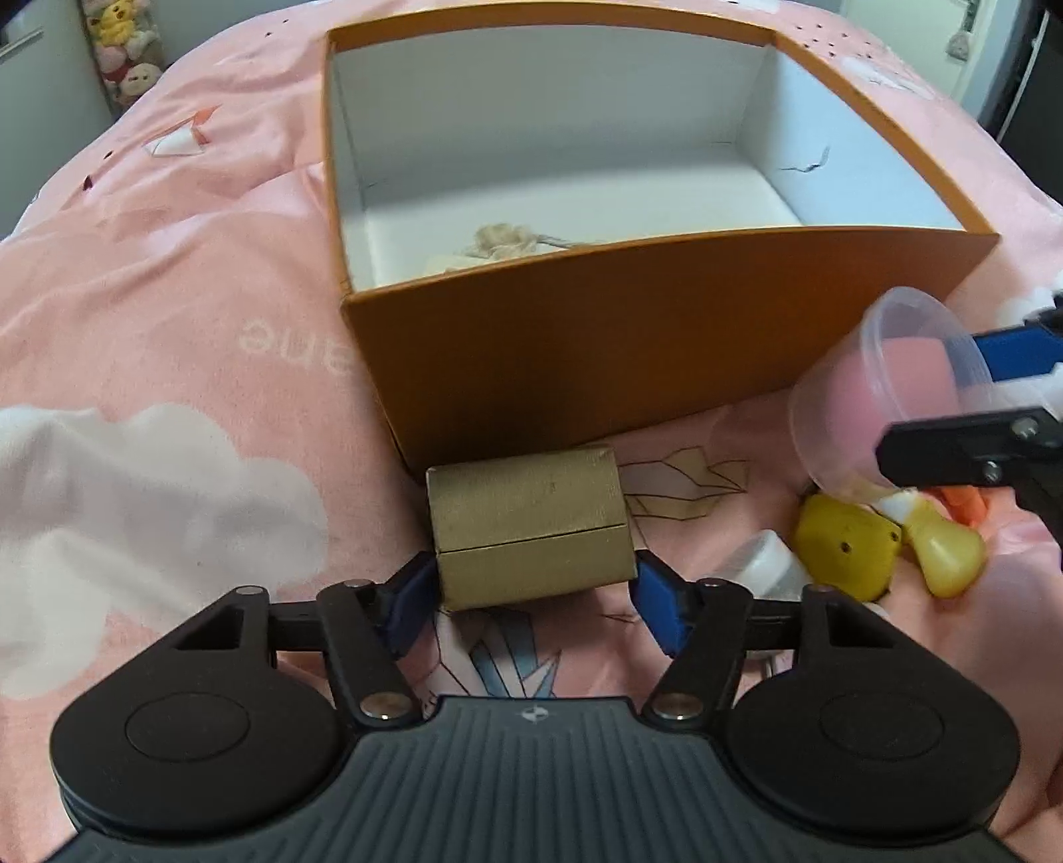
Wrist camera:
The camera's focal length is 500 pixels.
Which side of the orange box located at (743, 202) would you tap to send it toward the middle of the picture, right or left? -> Right
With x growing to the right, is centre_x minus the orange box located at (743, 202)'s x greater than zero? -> No
